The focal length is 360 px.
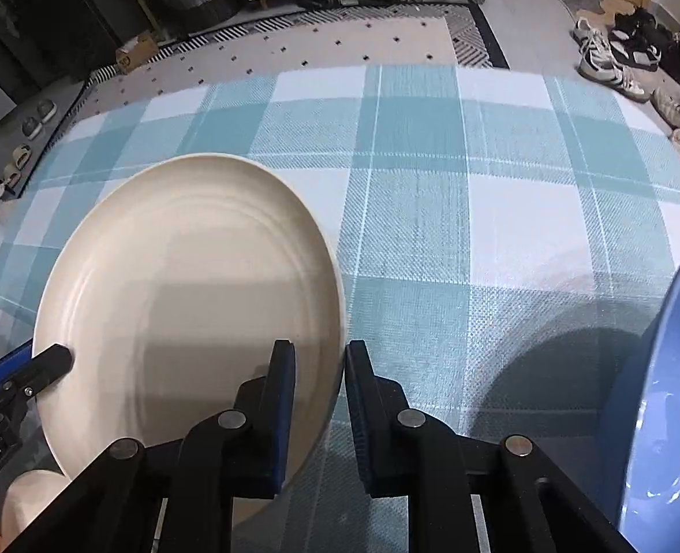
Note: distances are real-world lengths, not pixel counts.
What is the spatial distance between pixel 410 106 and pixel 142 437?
11.35 inches

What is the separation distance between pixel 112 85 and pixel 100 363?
1.88 m

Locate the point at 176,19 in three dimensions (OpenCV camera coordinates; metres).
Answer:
(-0.837, -1.353, 1.337)

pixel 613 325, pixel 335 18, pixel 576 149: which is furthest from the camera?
pixel 335 18

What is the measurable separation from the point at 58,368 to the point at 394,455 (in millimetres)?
201

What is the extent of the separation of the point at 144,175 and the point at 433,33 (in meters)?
1.31

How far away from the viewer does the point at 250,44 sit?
1.21 m

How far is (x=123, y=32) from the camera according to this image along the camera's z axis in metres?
1.32

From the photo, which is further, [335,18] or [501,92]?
[335,18]

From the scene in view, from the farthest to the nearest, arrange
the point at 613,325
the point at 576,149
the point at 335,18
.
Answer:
the point at 335,18, the point at 576,149, the point at 613,325

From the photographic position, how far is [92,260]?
7.48 inches

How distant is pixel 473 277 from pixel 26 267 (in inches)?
17.67

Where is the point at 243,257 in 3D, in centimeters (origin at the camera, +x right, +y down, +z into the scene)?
(-5.6, -1.1, 19.8)

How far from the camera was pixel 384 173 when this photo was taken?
0.23 meters

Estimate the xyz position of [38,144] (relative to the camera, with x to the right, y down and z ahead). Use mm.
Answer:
(-1715, -745, 1349)

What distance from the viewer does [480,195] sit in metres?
0.21

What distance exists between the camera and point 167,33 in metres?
1.41

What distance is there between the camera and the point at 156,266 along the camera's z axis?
0.20m

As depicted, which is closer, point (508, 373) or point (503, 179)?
point (508, 373)

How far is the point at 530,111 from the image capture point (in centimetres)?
22.7

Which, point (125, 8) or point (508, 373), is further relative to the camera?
point (125, 8)

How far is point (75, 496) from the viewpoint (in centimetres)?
4.7

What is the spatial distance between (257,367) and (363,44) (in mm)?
1283
